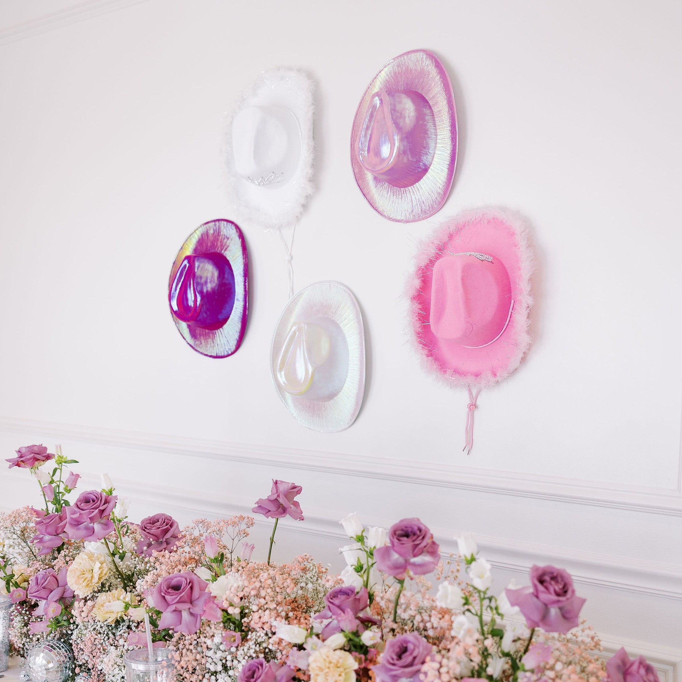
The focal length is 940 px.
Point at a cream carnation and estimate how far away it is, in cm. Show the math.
Pixel: (87, 572)
Endpoints: (74, 591), (99, 553)
Size in the image = √((99 - 74)² + (591 - 553)²) = 45 px
Real size ≈ 7.7 cm
Distance from the camera = focal length · real size / size in the image = 940 · 7.7 / 45 = 160.8 cm
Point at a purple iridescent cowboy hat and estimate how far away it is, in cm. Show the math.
Pixel: (406, 138)
Endpoints: (400, 221), (413, 50)
Size in the image = √((413 - 400)² + (221 - 50)²) = 171 px
Real size ≈ 34.4 cm
Distance from the camera = focal length · real size / size in the image = 940 · 34.4 / 171 = 189.1 cm
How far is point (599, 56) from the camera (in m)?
1.75
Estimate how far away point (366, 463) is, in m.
1.96
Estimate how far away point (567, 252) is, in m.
1.77
